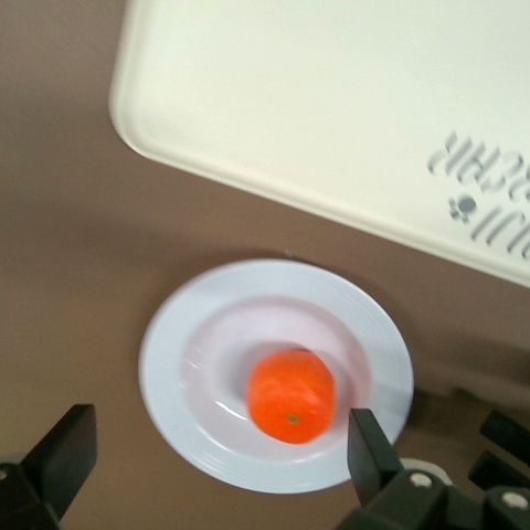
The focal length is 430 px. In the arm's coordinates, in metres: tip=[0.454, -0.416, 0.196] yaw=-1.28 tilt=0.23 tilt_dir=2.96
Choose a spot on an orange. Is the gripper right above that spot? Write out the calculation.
Orange: pixel (292, 383)
Where the gripper would land: (260, 283)
Error right in the image: about 0.026 m
Error up in the image: about -0.070 m
Image right, in the arm's axes = (cos(yaw), sin(yaw)) = (cos(-1.28), sin(-1.28)) = (0.287, -0.958)
Image up, in the arm's axes = (-sin(yaw), cos(yaw)) = (0.958, 0.287)
Move = error right * image right + error up * image up = 0.026 * (0.287, -0.958) + (-0.070) * (0.958, 0.287) = (-0.060, -0.045) m
Target = tip + move = (0.454, -0.416) + (-0.060, -0.045) = (0.394, -0.461) m
Distance to move = sqrt((-0.060)^2 + (-0.045)^2) = 0.075 m
Lined up (within 0.02 m)? 0.075 >= 0.02, so no
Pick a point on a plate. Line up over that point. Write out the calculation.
Plate: pixel (244, 309)
Where the gripper would land: (260, 283)
Error right in the image: about -0.014 m
Error up in the image: about -0.026 m
Image right, in the arm's axes = (cos(yaw), sin(yaw)) = (cos(-1.28), sin(-1.28)) = (0.287, -0.958)
Image up, in the arm's axes = (-sin(yaw), cos(yaw)) = (0.958, 0.287)
Move = error right * image right + error up * image up = -0.014 * (0.287, -0.958) + (-0.026) * (0.958, 0.287) = (-0.029, 0.006) m
Target = tip + move = (0.454, -0.416) + (-0.029, 0.006) = (0.425, -0.410) m
Distance to move = sqrt((-0.029)^2 + 0.006^2) = 0.030 m
Lined up before the move (within 0.02 m)? 0.030 >= 0.02, so no
